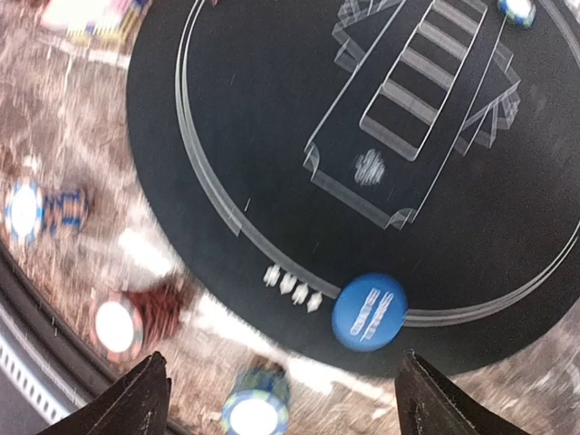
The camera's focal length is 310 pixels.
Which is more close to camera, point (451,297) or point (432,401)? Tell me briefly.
Point (432,401), it seems.
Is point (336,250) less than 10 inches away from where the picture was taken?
Yes.
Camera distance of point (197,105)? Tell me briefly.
Maybe 8.1 inches.
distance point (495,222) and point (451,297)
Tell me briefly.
Roughly 2.5 inches.
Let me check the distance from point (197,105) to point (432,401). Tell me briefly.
8.5 inches or so.
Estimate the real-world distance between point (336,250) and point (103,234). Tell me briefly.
Around 6.7 inches, point to point.
